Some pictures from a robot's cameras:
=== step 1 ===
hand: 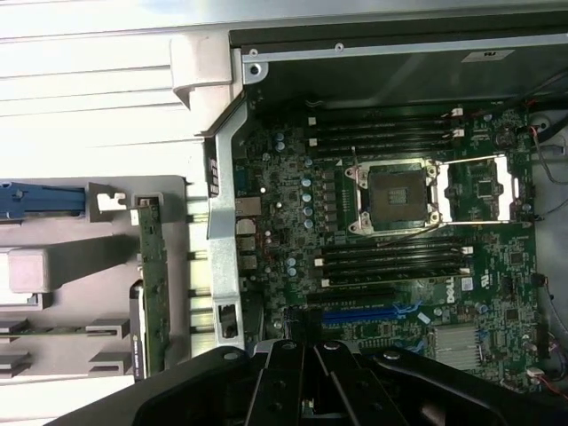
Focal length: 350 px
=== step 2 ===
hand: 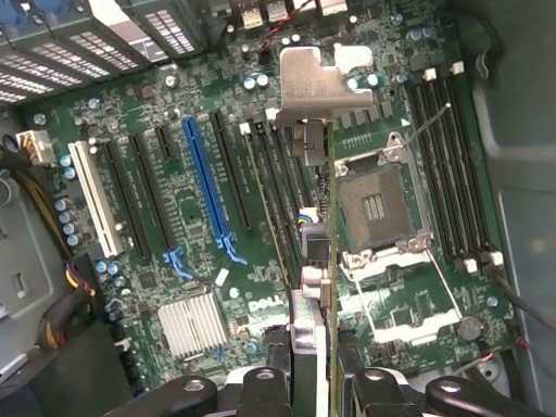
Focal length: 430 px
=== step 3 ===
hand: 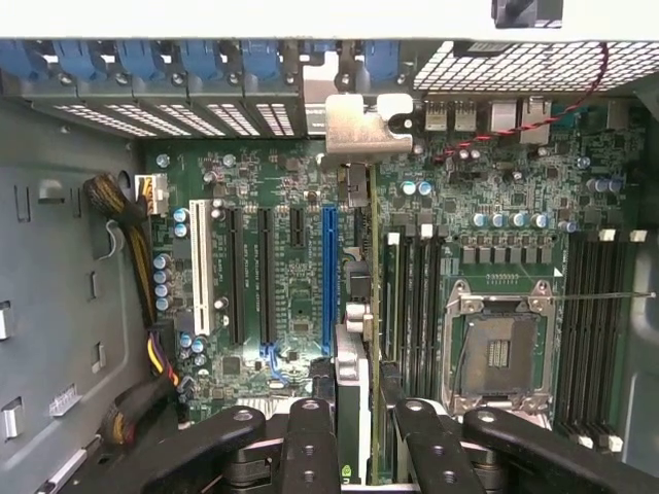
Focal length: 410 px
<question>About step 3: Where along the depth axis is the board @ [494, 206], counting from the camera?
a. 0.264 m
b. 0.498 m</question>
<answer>a</answer>
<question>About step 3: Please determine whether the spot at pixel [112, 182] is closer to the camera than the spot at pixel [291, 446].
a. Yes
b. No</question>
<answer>b</answer>
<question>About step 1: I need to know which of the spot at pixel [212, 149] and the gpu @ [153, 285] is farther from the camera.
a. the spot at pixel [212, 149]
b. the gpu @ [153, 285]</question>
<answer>b</answer>
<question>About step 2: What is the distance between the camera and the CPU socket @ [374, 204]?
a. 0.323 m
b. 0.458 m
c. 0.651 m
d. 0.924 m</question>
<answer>a</answer>
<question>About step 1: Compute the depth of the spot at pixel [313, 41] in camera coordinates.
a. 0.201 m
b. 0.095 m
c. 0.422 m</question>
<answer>a</answer>
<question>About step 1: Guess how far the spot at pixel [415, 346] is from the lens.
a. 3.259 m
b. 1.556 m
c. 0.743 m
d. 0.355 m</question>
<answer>d</answer>
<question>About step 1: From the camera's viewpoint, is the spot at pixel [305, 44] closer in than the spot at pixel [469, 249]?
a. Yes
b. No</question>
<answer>a</answer>
